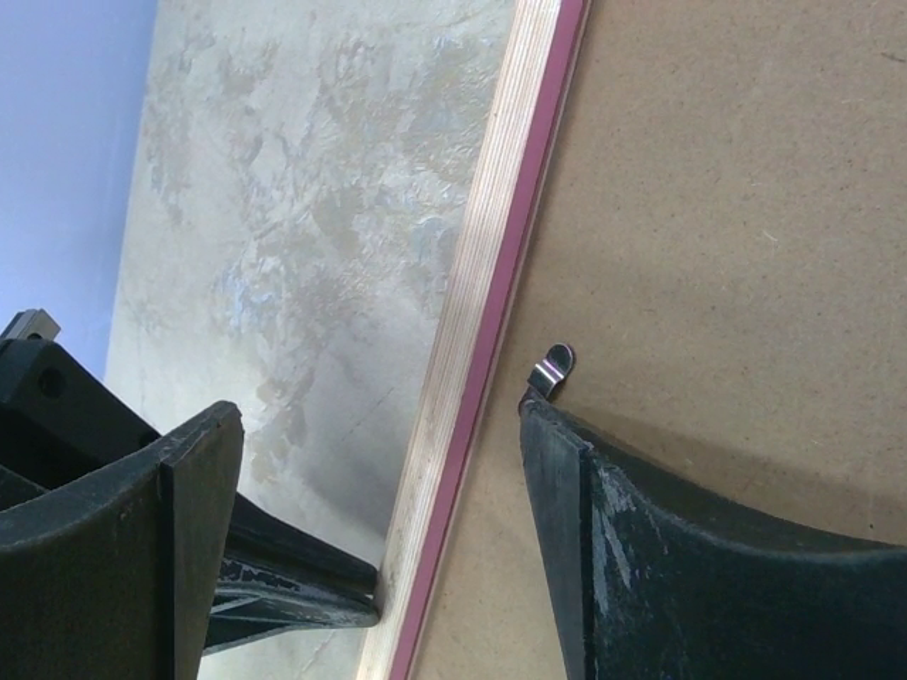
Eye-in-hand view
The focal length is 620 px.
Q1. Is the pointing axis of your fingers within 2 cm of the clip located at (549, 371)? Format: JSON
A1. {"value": false}

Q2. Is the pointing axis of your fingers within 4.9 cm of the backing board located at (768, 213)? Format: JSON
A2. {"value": false}

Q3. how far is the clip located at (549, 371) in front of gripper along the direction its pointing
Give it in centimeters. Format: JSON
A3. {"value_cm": 1.3}

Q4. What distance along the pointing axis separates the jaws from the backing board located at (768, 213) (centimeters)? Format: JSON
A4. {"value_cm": 1.5}

